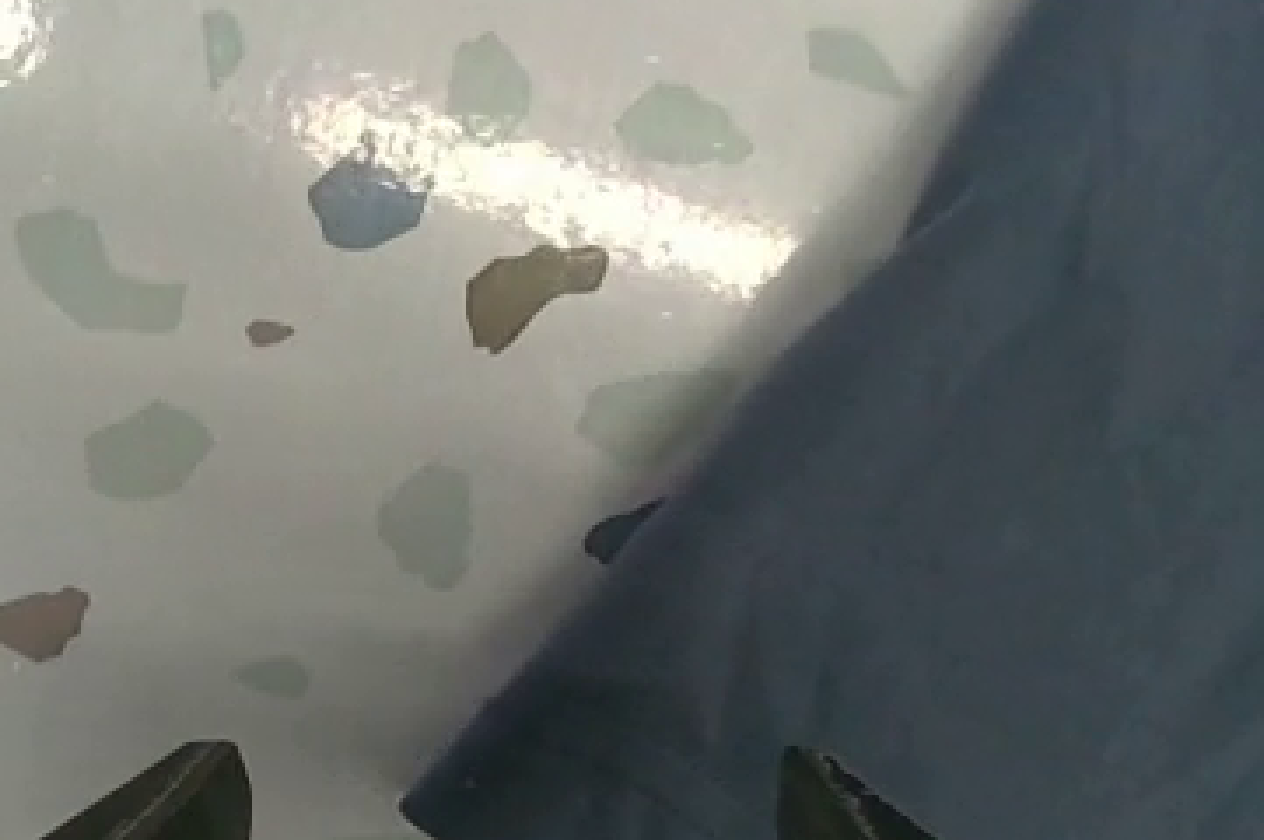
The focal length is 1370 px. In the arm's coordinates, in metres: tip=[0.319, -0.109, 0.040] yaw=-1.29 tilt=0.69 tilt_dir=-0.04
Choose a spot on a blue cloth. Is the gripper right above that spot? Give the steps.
Blue cloth: pixel (1195, 533)
Spot straight below the gripper: (458, 694)
Offset right in the picture ~ 0.111 m
Offset up in the picture ~ 0.016 m
Picture right, in the arm's axes = (cos(yaw), sin(yaw)) = (cos(-1.29), sin(-1.29)) = (0.277, -0.961)
Picture up, in the arm's axes = (-sin(yaw), cos(yaw)) = (0.961, 0.277)
Move = offset right * picture right + offset up * picture up = 0.111 * (0.277, -0.961) + 0.016 * (0.961, 0.277) = (0.046, -0.102) m
Target = tip + move = (0.319, -0.109) + (0.046, -0.102) = (0.365, -0.211) m
Length of the move = sqrt(0.046**2 + (-0.102)**2) = 0.112 m
Lined up (within 0.02 m)? 0.112 >= 0.02, so no
